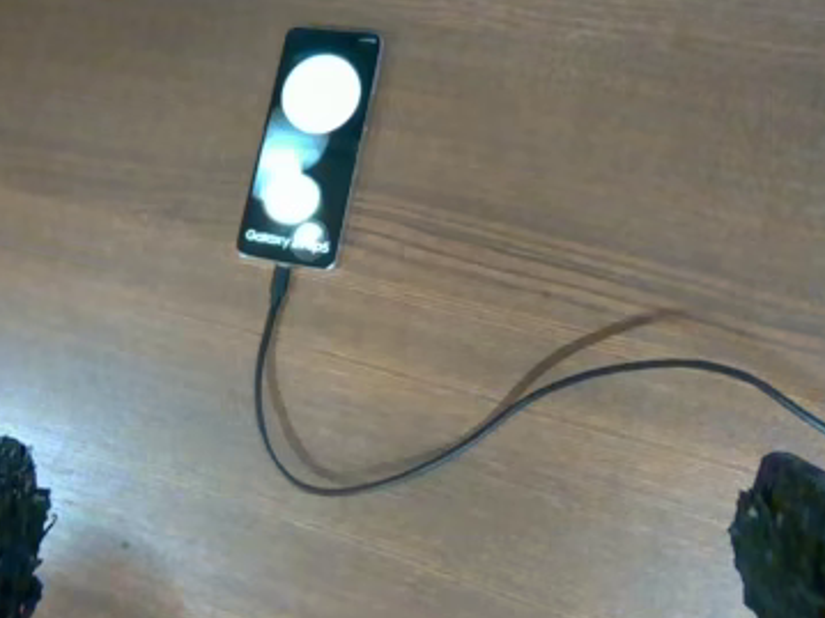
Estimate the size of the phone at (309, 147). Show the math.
Actual span ≈ 16.5 cm
Edge pixels: (284, 262), (335, 31)
Span in the image = √((335 - 284)² + (262 - 31)²) = 237 px
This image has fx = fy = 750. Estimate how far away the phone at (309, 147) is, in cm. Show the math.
Depth = focal length × actual span / span in the image = 750 × 16.5 / 237 = 52.2 cm
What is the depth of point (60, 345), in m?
0.52
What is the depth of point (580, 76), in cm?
48.2
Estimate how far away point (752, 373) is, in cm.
41.8
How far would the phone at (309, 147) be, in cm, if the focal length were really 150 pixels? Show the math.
Depth = focal length × actual span / span in the image = 150 × 16.5 / 237 = 10.4 cm
